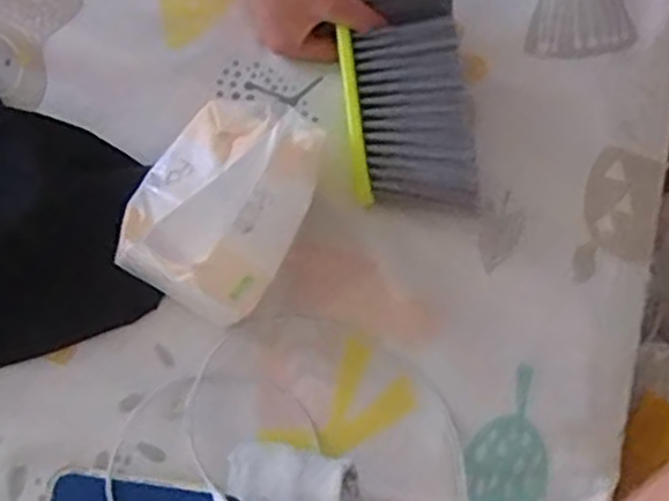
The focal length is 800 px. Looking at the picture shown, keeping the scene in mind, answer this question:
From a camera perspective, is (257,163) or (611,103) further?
(611,103)

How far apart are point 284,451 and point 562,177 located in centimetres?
29.6

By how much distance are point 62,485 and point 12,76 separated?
29.7 centimetres

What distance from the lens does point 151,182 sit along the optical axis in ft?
1.764

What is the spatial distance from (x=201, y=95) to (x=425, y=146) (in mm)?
173

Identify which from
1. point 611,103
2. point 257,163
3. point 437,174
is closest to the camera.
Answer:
point 257,163

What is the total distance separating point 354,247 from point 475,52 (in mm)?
189

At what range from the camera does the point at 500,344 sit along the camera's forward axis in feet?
1.892

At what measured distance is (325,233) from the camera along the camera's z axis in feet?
1.891

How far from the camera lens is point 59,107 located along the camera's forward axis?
573 millimetres

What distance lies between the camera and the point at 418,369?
55.6 cm

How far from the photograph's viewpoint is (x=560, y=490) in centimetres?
56.3

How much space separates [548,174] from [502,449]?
0.202 meters

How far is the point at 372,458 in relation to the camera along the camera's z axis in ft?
1.760

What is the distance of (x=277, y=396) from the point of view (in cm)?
54.0

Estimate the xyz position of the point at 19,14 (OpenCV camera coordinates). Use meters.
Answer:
(-0.245, -0.184, 0.589)

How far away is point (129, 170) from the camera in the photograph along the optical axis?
54.6cm

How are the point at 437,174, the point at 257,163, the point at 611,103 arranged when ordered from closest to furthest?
the point at 257,163, the point at 437,174, the point at 611,103

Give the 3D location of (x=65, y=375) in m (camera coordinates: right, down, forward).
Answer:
(-0.182, 0.085, 0.526)

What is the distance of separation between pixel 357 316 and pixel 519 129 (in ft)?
0.635

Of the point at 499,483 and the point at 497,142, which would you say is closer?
the point at 499,483

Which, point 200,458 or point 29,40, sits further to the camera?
point 29,40

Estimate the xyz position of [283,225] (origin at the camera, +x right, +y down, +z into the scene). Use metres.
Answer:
(-0.035, -0.017, 0.528)
